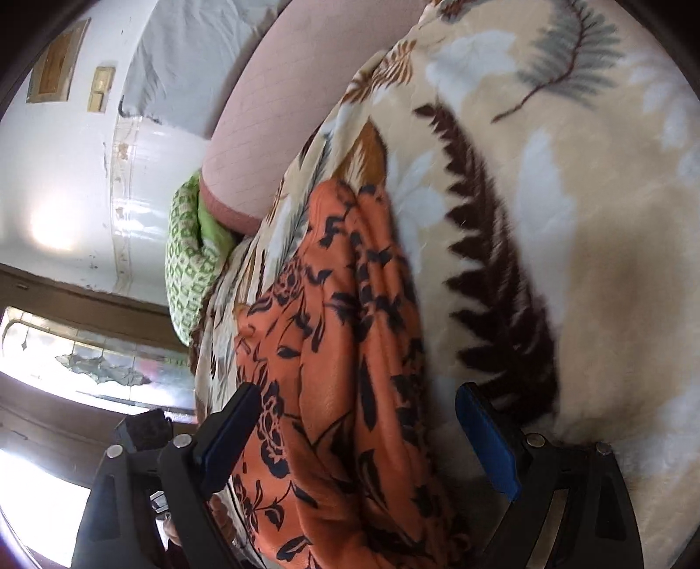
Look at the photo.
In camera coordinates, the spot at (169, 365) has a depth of 1.089 meters.
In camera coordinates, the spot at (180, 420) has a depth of 1.001 meters.
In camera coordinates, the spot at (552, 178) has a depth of 0.080 meters.
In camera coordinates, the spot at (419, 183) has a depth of 0.169 meters.
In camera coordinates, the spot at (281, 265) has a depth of 0.355 meters.
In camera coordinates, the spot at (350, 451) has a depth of 0.109 meters.
